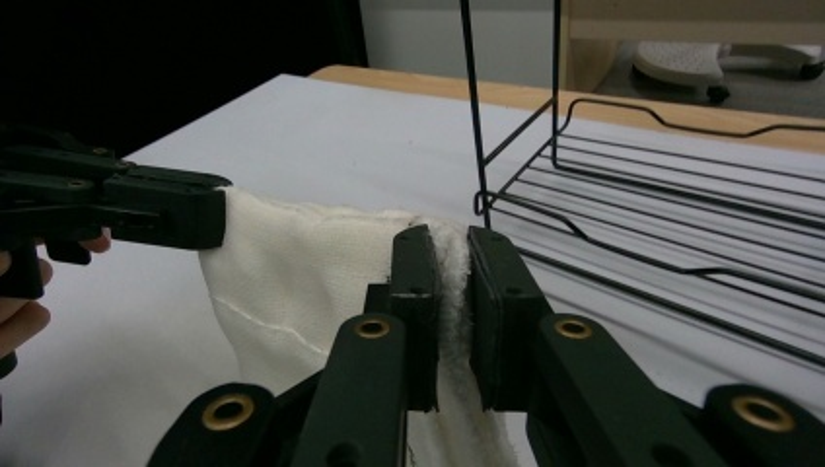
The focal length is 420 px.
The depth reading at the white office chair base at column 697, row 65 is 153.9 cm.
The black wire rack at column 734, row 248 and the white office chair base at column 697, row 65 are 165.6 cm apart.
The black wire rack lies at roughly 26.2 cm from the camera.
